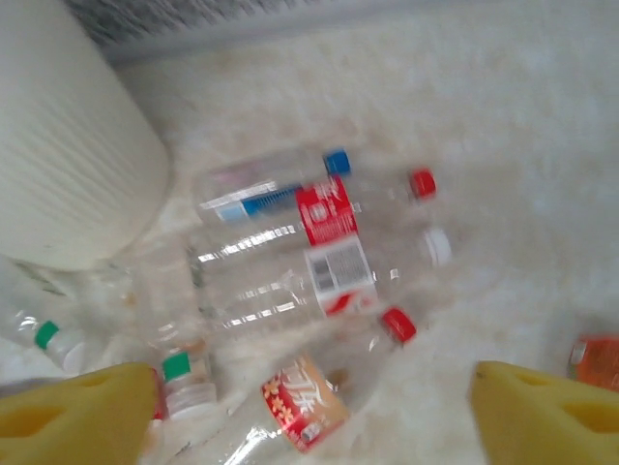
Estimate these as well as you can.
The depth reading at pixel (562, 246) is 343 mm.
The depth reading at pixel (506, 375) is 80 mm.
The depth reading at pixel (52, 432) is 61 mm.
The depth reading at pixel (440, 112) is 438 mm.
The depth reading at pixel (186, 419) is 345 mm.
